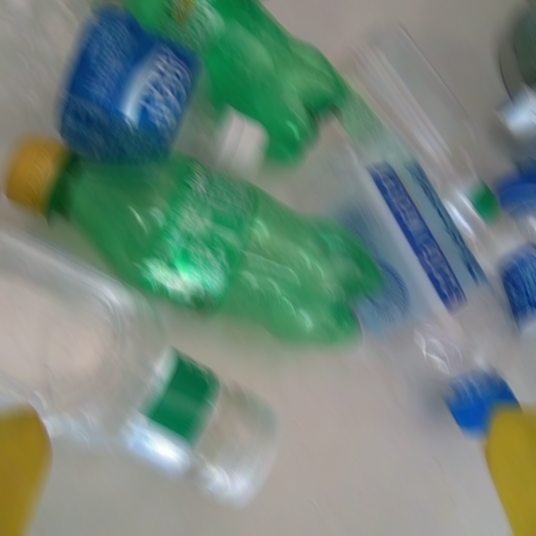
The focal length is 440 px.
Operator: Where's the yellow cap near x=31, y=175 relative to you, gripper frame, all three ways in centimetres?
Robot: 8.8 left, 3.1 up and 9.5 forward
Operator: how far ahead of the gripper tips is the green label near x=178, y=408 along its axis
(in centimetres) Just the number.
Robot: 4.6
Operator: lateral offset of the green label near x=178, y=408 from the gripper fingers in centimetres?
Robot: 2.9 left
